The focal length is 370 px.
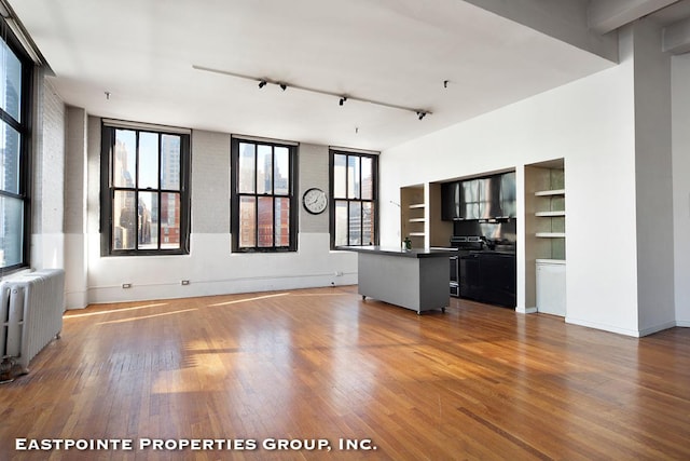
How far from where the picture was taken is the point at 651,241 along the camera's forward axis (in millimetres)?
4359

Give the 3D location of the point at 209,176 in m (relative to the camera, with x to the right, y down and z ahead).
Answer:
(-2.57, -1.02, 7.08)

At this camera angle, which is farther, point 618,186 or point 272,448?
point 618,186

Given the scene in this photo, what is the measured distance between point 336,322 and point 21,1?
4437 millimetres

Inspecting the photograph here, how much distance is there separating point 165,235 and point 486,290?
18.7 feet

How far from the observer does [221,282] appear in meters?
7.17

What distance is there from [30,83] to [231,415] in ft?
15.2

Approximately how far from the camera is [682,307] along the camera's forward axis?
15.2 feet

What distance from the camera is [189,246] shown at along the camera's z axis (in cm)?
695

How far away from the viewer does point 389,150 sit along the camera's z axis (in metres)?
8.66

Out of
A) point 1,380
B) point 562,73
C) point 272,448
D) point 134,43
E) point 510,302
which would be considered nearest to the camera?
point 272,448

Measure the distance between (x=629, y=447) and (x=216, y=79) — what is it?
518 cm

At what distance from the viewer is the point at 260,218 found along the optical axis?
7664 millimetres

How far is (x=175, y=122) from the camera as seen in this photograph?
6.56 metres

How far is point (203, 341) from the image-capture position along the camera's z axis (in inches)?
158

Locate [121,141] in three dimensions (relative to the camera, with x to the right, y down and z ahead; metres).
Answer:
(-3.91, -1.55, 6.52)

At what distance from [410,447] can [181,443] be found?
1.25 metres

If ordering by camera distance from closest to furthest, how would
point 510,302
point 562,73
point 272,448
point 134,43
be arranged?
point 272,448 < point 134,43 < point 562,73 < point 510,302

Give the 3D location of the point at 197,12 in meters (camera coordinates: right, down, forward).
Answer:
(-1.31, -1.94, 3.32)

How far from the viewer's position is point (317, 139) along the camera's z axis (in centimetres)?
781

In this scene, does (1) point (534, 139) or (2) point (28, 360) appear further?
(1) point (534, 139)

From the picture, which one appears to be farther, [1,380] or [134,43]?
[134,43]

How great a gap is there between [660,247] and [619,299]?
0.88 meters
